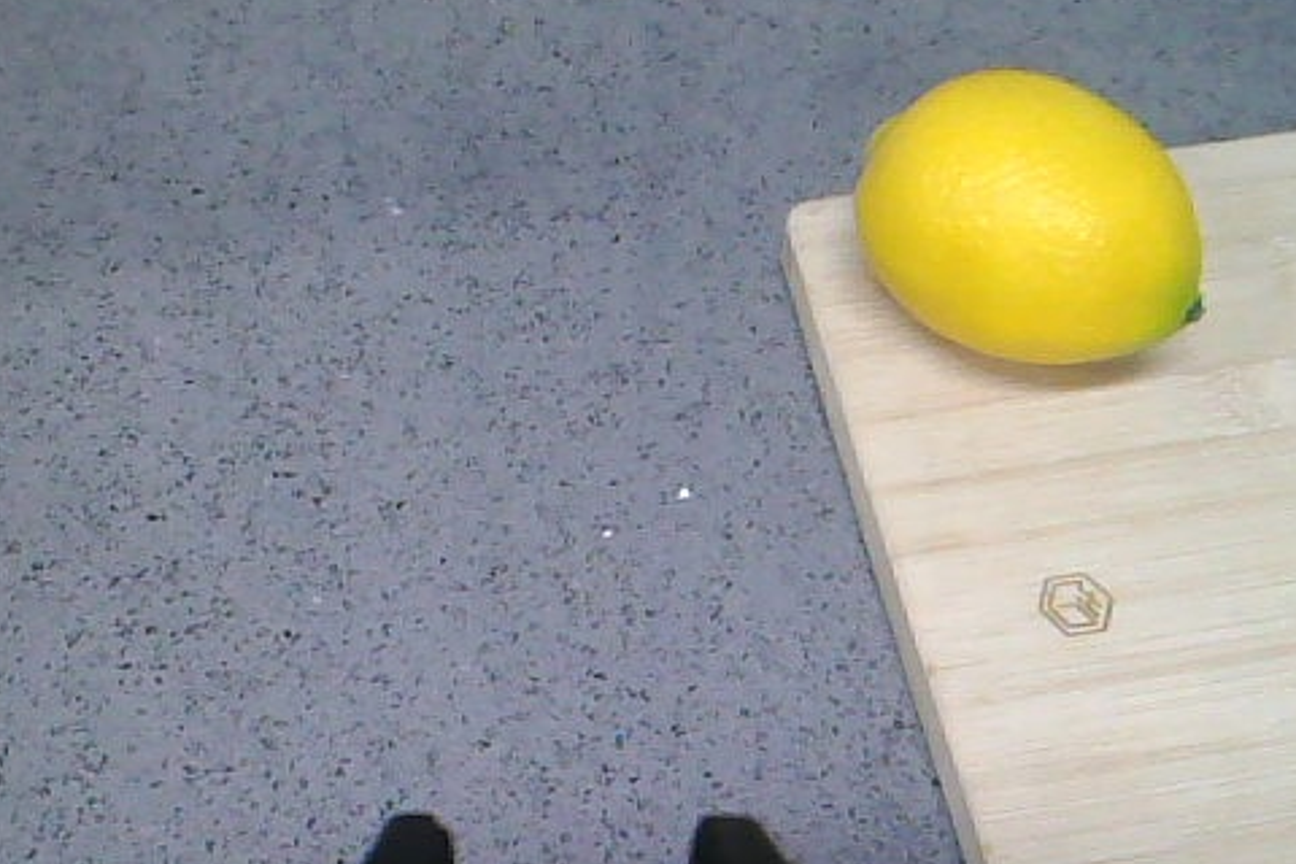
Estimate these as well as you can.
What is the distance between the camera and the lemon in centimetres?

30.9 cm.

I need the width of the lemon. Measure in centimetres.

7.8 cm.

